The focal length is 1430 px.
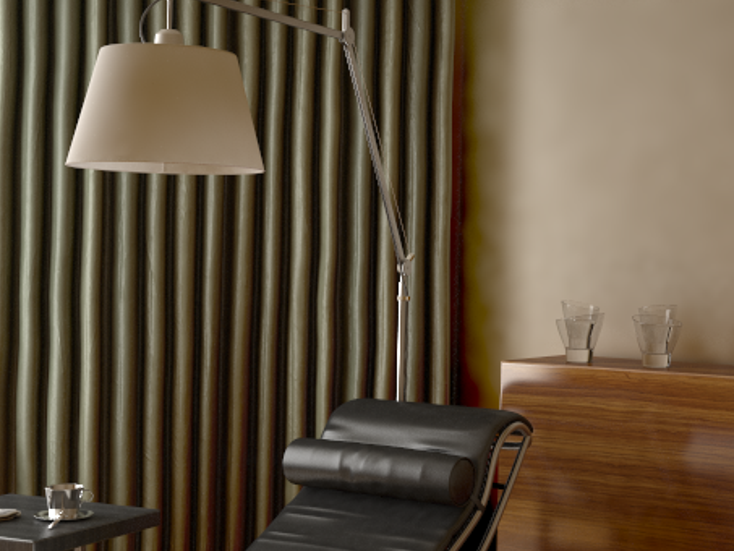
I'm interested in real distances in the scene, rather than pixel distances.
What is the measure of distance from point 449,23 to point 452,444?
1655 mm

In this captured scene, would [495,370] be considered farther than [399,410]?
Yes

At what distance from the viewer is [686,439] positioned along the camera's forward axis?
409 centimetres

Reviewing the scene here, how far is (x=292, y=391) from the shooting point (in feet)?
15.9

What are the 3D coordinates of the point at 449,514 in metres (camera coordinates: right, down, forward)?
(0.22, 0.62, 3.74)

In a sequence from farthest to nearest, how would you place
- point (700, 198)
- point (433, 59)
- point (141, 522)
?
point (433, 59), point (700, 198), point (141, 522)

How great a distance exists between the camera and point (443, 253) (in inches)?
191

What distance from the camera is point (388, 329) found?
4.83m

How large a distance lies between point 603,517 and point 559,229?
1066 mm

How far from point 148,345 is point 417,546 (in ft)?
4.71

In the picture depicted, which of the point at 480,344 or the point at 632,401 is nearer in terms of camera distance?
the point at 632,401

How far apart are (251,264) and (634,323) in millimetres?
1313

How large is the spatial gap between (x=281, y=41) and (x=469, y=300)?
1116 millimetres

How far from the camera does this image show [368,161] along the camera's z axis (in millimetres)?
4833

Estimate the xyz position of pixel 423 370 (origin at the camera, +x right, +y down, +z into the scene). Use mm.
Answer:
(195, 321, 4861)

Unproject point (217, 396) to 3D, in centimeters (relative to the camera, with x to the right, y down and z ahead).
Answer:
(-49, 40, 483)

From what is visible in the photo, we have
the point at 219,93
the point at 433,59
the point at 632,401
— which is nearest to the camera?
the point at 219,93

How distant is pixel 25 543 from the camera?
353 cm

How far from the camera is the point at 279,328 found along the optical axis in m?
4.90

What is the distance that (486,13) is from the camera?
5.03 metres

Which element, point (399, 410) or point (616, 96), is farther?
point (616, 96)

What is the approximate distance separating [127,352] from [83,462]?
374 millimetres

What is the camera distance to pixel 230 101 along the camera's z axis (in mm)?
3280
